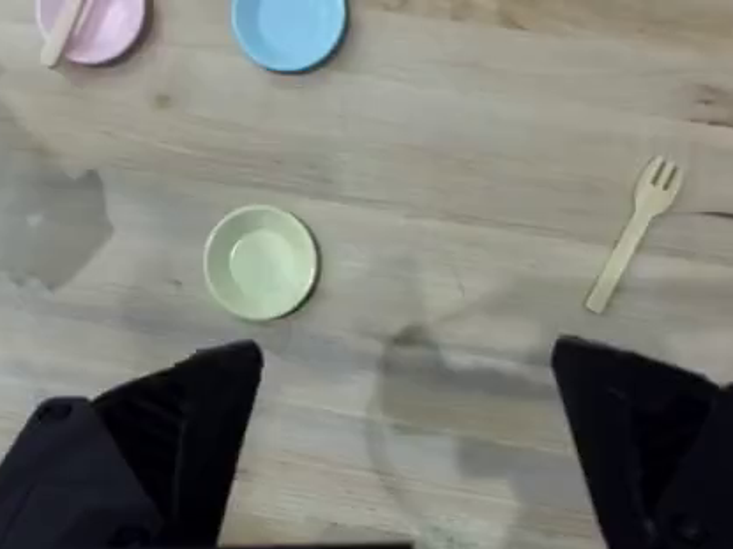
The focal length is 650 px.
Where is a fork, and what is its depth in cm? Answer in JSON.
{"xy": [663, 177], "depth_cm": 43.1}
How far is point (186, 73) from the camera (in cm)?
45.9
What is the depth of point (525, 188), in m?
0.44
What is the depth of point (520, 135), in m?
0.44
